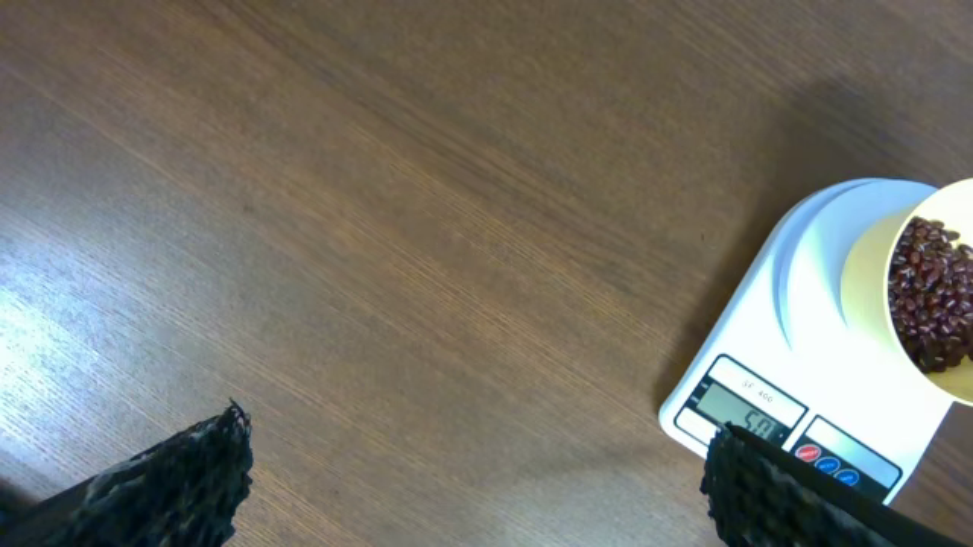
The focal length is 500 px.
lateral delta fingertips to the scale @ <806, 380>
(Unit: mm)
Centering the tool tip on the scale @ <806, 380> calls for a sideways translation of 200 millimeters right.
what's the forward distance to the scale @ <806, 380> from the fingertips along the tool axis
(Unit: mm)
Projected onto the approach axis, the distance from the fingertips to the scale @ <806, 380> comes to 176 millimeters.
